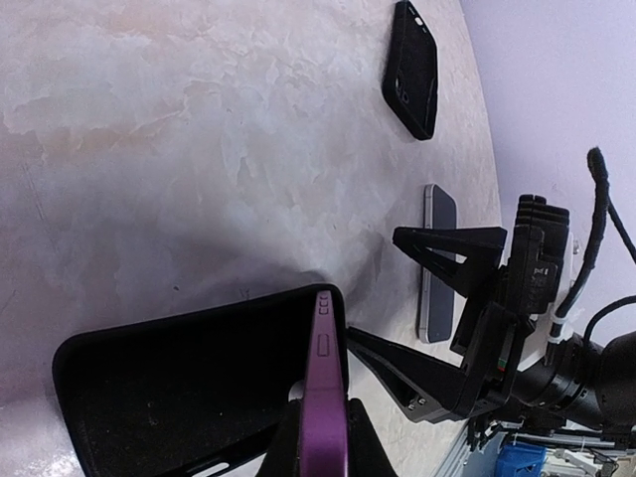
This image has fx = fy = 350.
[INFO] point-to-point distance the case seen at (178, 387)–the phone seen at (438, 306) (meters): 0.249
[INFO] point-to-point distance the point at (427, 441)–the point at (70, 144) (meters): 0.395
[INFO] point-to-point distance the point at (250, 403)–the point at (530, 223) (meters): 0.147
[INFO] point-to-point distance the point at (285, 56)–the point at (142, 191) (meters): 0.116
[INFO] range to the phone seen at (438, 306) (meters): 0.308
